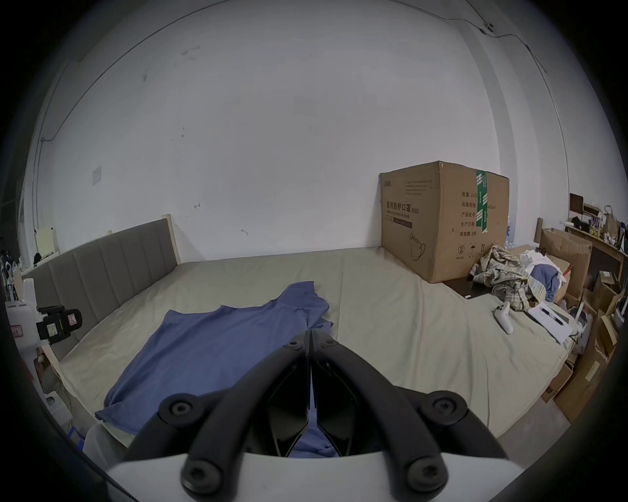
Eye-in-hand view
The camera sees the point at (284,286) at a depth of 76.0 centimeters.
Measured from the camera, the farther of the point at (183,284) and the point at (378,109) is the point at (378,109).
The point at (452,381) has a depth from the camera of 25.5 centimeters.
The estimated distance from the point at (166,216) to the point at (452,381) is 167.3 centimeters.
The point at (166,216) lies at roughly 106.3 centimeters from the camera.
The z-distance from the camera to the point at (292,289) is 66.5 centimeters.
